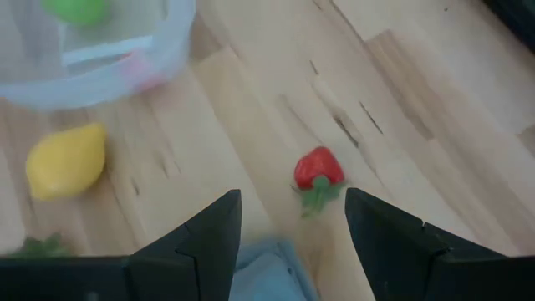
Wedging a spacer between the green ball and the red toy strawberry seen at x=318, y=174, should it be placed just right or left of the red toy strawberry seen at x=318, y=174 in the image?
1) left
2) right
1)
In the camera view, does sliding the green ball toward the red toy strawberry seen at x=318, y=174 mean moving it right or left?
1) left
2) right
2)
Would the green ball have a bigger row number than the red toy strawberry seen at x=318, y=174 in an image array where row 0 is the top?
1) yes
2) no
2)
